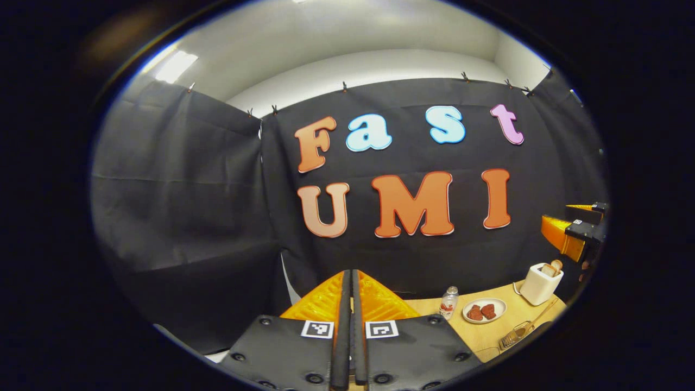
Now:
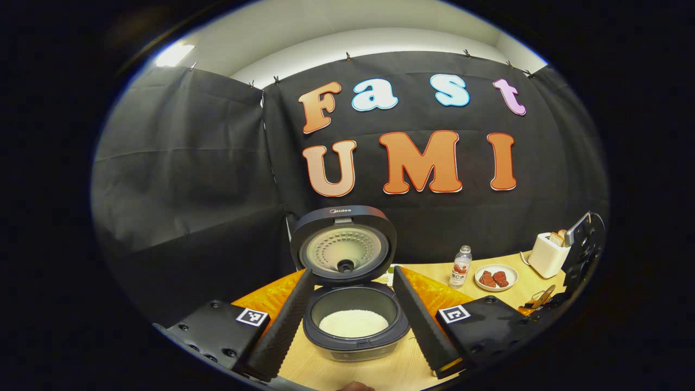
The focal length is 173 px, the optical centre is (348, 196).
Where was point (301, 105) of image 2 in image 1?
[296, 141]
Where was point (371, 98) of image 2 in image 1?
[365, 136]
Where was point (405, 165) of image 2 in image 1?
[397, 209]
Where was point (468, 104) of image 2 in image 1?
[463, 140]
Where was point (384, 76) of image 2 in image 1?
[379, 111]
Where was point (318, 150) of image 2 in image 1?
[313, 191]
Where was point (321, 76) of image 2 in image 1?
[317, 109]
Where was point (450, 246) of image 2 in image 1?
[441, 284]
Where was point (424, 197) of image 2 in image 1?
[416, 240]
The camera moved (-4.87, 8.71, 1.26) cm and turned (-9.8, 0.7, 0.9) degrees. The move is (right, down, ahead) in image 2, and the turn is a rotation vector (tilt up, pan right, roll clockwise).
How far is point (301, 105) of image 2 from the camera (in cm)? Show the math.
Match in image 1: (296, 141)
Lens distortion: too large to triangulate
Depth by eye ≈ 91.3 cm
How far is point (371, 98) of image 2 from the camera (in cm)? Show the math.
Match in image 1: (365, 136)
Lens distortion: too large to triangulate
Depth by eye ≈ 75.2 cm
